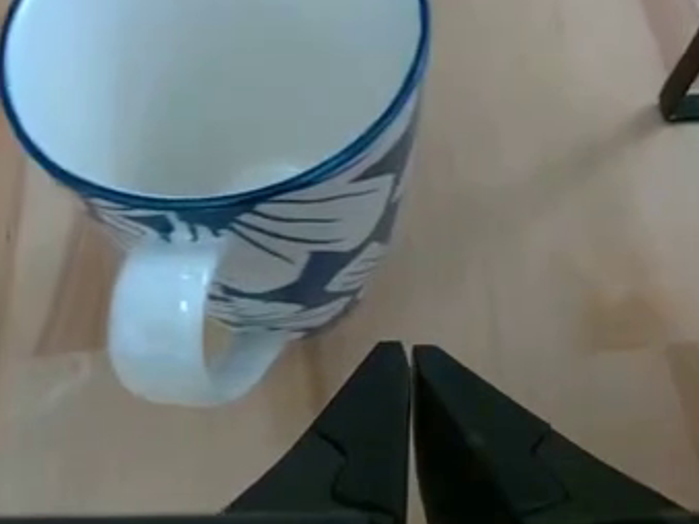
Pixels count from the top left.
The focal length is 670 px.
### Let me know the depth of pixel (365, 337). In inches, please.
approximately 8.4 in

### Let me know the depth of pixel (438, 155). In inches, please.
approximately 9.6 in

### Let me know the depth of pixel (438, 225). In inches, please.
approximately 9.1 in

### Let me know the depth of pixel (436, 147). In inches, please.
approximately 9.6 in

